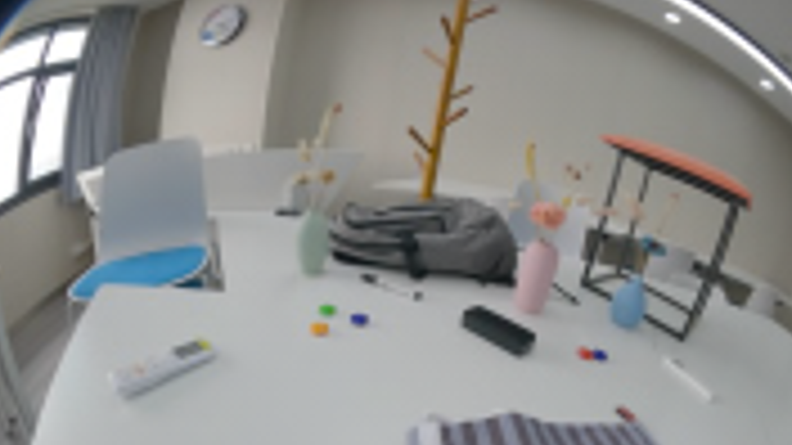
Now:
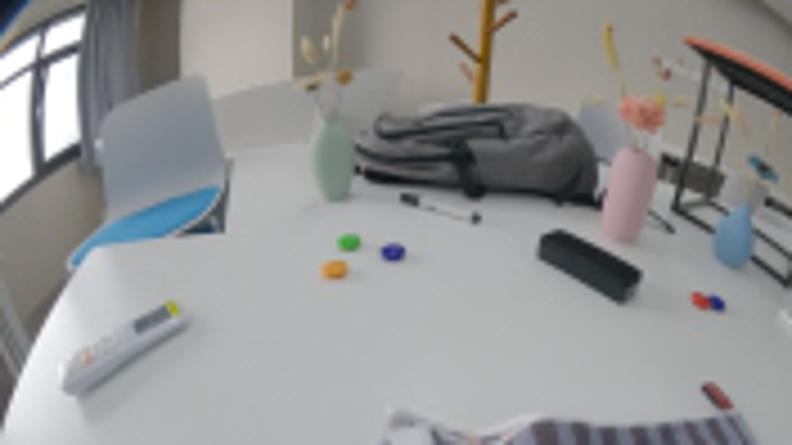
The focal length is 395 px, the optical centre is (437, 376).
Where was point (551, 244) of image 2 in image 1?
[471, 317]
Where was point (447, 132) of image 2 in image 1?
[400, 226]
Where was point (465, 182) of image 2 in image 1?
[412, 265]
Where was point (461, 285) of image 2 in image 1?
[406, 344]
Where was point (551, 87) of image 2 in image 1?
[495, 166]
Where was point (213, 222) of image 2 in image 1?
[204, 279]
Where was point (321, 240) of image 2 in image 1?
[305, 306]
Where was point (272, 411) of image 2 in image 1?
[288, 413]
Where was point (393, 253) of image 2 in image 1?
[359, 320]
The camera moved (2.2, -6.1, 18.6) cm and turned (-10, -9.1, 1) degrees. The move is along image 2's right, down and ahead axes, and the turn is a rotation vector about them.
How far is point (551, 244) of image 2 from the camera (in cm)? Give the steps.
Match in image 1: (471, 317)
Lens distortion: too large to triangulate
Depth ≈ 44.8 cm
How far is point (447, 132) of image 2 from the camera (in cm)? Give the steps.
Match in image 1: (400, 226)
Lens distortion: too large to triangulate
Depth ≈ 60.1 cm
